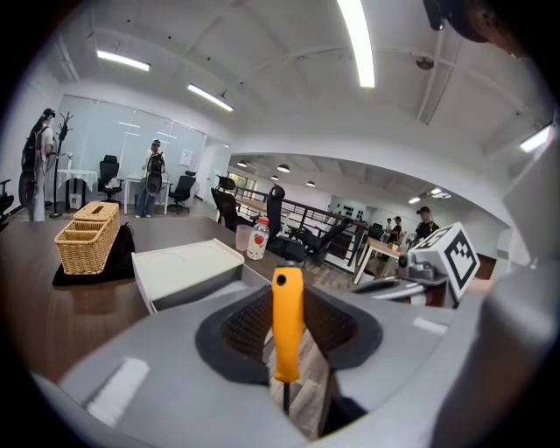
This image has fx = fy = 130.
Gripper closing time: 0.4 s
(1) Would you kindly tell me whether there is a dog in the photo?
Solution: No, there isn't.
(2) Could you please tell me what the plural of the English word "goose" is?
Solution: Geese
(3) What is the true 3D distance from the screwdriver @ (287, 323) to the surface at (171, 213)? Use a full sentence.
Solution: A string stretched from the screwdriver @ (287, 323) to the surface at (171, 213) would measure 3.54 m.
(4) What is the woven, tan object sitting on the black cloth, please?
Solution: A wicker basket
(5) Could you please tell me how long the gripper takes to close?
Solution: The gripper takes 0.4 s to close.
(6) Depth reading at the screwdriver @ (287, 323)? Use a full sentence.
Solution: The distance between the lens and the screwdriver @ (287, 323) is 0.10 m.
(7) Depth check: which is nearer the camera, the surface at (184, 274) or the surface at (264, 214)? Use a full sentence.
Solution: Between the surface at (184, 274) and the surface at (264, 214), the lens is nearest to the surface at (184, 274).
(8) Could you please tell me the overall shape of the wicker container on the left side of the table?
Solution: The wicker container is roughly rectangular, like a box.
